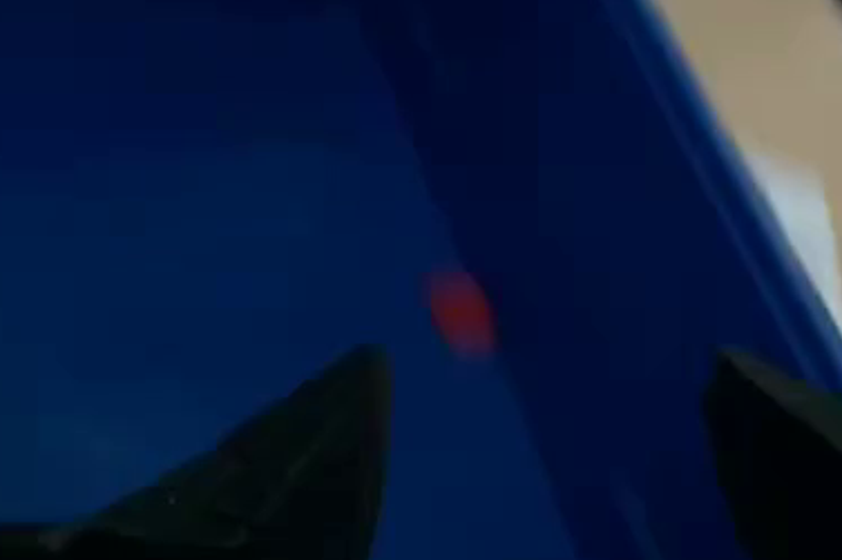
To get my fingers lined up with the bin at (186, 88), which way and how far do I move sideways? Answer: 17.9 cm left
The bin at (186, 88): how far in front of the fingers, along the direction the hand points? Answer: 33.4 cm
